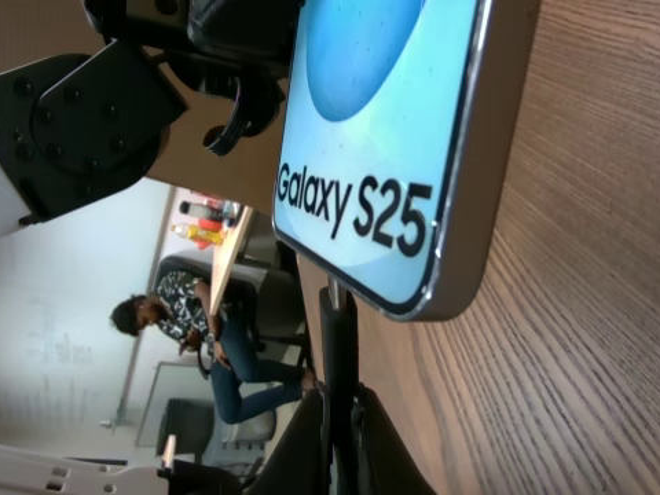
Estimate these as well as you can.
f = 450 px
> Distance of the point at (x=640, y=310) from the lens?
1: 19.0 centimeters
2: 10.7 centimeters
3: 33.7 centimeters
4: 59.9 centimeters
1
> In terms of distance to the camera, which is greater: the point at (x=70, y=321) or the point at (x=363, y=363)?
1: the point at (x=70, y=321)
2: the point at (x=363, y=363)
1
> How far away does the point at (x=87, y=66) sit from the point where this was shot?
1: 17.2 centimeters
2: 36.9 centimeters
1
